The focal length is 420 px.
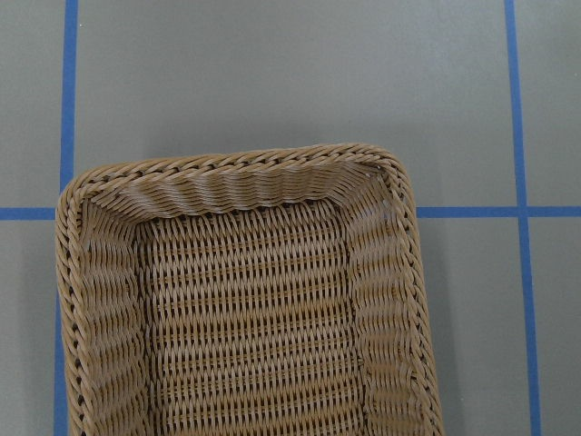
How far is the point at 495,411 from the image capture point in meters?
0.373

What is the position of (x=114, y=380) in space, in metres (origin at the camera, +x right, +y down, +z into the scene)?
(-0.125, 0.114, 0.298)

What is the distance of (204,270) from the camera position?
341mm

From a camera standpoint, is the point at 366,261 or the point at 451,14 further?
the point at 451,14

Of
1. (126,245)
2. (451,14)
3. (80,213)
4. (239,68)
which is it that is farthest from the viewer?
(451,14)

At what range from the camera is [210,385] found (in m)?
0.333

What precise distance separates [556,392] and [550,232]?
14.7cm

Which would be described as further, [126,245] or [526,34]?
[526,34]

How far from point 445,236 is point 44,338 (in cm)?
34.7

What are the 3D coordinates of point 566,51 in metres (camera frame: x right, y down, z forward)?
(0.273, -0.167, 0.415)

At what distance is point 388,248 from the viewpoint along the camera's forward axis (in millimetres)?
321

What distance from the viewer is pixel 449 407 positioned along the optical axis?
1.204 feet

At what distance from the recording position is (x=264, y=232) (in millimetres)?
351

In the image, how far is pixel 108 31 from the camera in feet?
1.185

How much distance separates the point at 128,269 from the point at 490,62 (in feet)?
1.243

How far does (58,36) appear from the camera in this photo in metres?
0.355

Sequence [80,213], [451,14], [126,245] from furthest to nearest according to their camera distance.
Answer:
1. [451,14]
2. [126,245]
3. [80,213]

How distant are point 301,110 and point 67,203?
20.5cm

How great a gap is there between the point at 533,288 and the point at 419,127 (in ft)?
0.596

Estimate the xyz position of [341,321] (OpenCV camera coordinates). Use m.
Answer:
(0.043, 0.085, 0.353)

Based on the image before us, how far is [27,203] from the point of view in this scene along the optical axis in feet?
1.115

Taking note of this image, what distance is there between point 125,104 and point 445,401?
376mm

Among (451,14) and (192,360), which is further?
(451,14)
